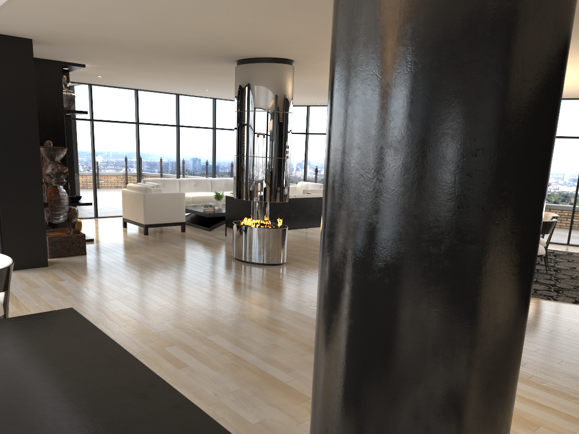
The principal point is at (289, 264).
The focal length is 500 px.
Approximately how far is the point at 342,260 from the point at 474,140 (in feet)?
2.11

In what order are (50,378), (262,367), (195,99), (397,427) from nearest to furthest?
(50,378)
(397,427)
(262,367)
(195,99)

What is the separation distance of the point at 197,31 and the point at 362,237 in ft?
13.5

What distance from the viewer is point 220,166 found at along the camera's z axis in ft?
41.2

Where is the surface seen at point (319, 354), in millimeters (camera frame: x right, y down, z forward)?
(131, 388, 2154)

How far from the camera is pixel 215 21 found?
4645 millimetres

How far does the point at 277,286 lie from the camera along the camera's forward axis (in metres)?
5.98

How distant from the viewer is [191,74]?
8.16m

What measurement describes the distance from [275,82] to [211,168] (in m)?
6.20

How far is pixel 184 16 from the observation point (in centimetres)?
453

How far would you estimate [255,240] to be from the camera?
22.8 ft

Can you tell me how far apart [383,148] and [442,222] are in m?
0.34

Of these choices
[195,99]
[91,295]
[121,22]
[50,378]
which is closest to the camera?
[50,378]

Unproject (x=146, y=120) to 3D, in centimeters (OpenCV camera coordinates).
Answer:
(-317, -321, 1107)

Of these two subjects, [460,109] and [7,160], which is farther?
[7,160]

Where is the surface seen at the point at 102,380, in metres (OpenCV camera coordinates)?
(-0.43, 0.26, 1.14)

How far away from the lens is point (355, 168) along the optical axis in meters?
1.87

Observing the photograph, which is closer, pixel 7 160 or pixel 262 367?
pixel 262 367

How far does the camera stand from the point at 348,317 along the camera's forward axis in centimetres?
199

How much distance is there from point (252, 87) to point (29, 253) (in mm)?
3537

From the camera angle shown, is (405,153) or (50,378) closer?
(50,378)

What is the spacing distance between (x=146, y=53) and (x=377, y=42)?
553 cm

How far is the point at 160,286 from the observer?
18.9 feet
